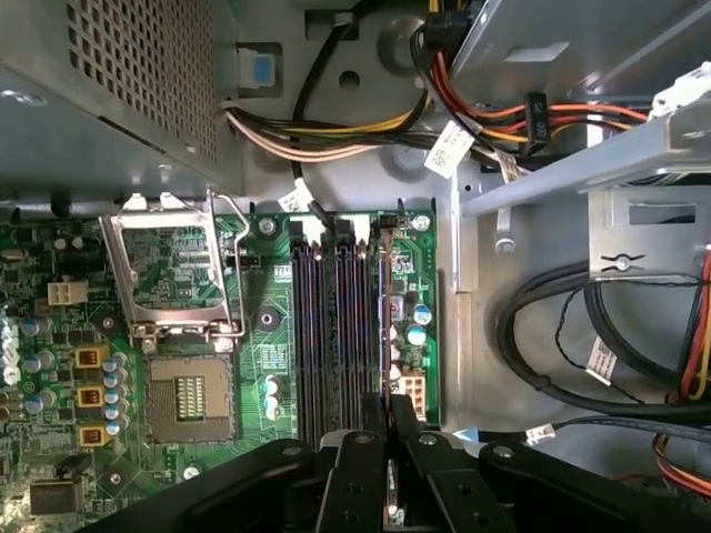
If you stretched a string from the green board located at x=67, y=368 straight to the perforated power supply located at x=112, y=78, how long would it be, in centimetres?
Roughly 16.4 cm.

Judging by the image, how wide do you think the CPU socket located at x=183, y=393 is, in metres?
Roughly 0.041 m.

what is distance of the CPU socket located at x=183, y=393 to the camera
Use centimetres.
Roughly 20.7 cm.

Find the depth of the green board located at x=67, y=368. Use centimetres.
Roughly 20.6 cm.

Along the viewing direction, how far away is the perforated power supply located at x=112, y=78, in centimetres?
Roughly 9.5 cm.

